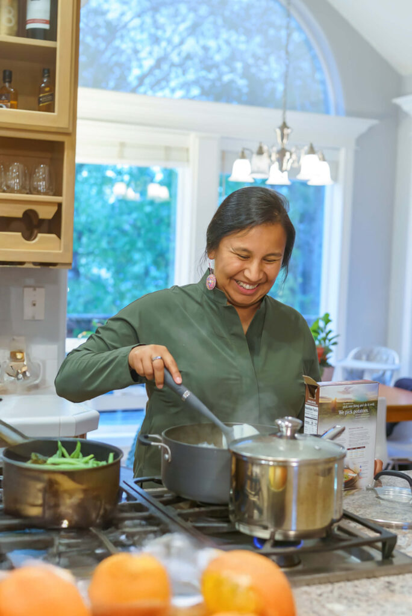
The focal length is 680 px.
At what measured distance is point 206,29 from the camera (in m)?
5.32

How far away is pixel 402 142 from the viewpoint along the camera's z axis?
5824 millimetres

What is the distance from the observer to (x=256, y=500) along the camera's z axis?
0.92 metres

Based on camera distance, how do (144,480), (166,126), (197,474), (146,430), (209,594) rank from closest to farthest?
1. (209,594)
2. (197,474)
3. (144,480)
4. (146,430)
5. (166,126)

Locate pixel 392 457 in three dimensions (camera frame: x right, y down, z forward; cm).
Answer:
(98, 79, 358)

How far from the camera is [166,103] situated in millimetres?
5016

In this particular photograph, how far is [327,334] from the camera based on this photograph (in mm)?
3508

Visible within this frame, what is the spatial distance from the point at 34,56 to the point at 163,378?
185 centimetres

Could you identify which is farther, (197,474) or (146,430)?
(146,430)

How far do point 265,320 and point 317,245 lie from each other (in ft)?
13.9

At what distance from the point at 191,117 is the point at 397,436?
2.74 m

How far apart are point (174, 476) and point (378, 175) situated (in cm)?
518

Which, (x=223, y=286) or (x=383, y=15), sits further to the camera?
(x=383, y=15)

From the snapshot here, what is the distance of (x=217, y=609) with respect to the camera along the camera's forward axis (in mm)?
681

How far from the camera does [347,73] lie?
5629 millimetres

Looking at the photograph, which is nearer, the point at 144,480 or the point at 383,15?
the point at 144,480

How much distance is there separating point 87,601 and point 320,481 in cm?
36

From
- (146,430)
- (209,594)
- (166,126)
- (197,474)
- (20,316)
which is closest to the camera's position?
(209,594)

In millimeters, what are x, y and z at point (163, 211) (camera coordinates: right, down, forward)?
(-333, -758, 5344)

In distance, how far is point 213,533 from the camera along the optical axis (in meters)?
1.02

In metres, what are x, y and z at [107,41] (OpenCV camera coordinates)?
(-0.73, -1.97, 5.04)

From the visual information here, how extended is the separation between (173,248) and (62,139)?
2.87 metres

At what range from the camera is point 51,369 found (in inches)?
117
